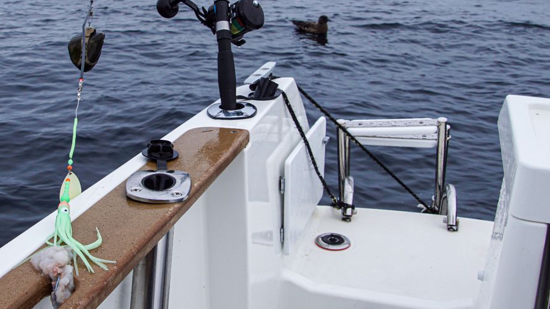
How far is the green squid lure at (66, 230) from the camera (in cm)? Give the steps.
Endpoints: (66, 176), (107, 269)
Physical size ≈ 25.7 cm
Apparent size = √((107 − 66)² + (269 − 176)²) = 102 px
Focal length ≈ 600 px
Distance from the camera = focal length × physical size / apparent size = 600 × 25.7 / 102 = 151.2 cm
